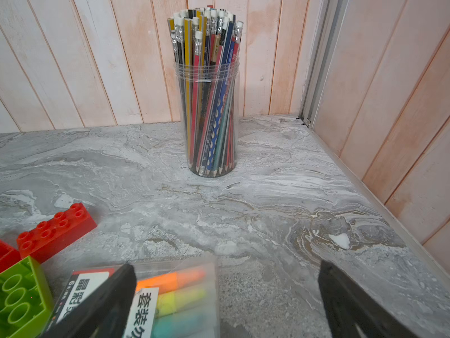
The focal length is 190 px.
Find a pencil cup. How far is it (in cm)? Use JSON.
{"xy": [205, 82], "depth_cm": 21.7}
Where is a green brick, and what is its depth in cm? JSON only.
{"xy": [17, 292], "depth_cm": 16.6}
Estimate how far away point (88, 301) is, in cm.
6.9
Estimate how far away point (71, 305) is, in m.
0.159
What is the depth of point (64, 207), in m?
0.258
